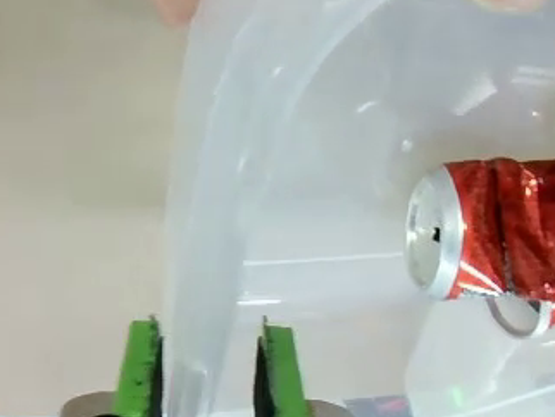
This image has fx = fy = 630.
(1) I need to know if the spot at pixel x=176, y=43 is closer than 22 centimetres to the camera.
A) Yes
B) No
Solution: B
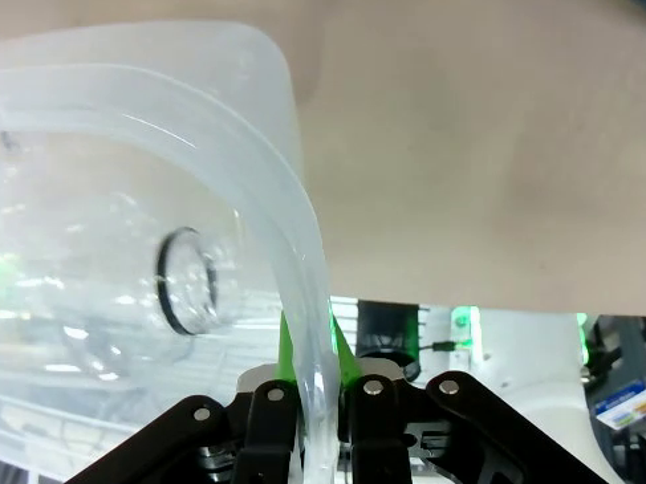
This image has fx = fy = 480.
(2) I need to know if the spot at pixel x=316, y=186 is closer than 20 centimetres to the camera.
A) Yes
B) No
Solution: B
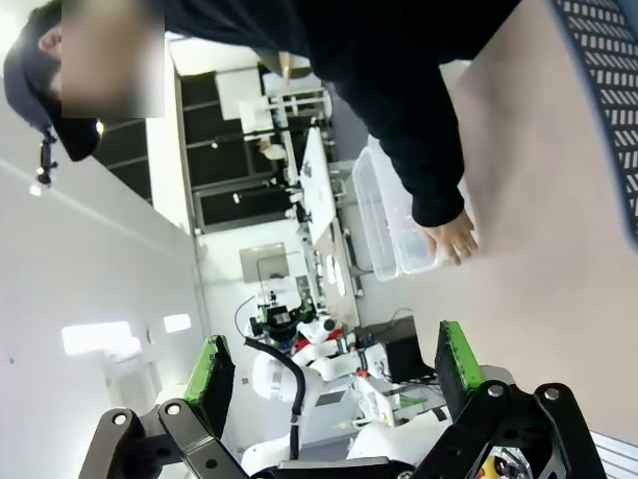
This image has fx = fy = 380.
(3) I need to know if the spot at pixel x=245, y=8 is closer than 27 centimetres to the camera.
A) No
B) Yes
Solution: A
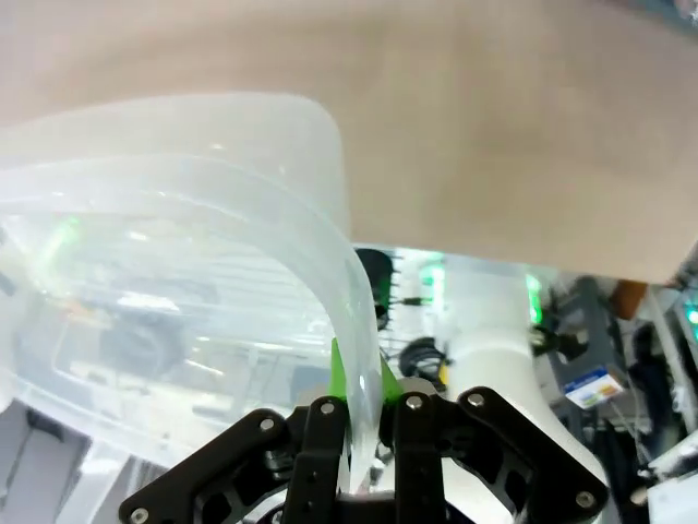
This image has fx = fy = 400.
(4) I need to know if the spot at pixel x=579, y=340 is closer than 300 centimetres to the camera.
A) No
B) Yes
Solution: B
